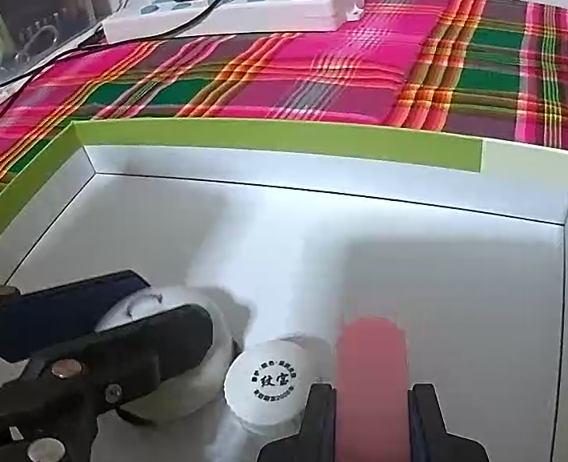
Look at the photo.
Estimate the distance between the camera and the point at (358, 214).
Roughly 0.196 m.

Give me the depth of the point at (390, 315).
0.159 m or so.

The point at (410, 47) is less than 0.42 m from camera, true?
yep

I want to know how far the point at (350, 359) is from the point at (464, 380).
roughly 0.043 m

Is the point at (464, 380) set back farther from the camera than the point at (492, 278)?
nope

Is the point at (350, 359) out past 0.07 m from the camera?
yep

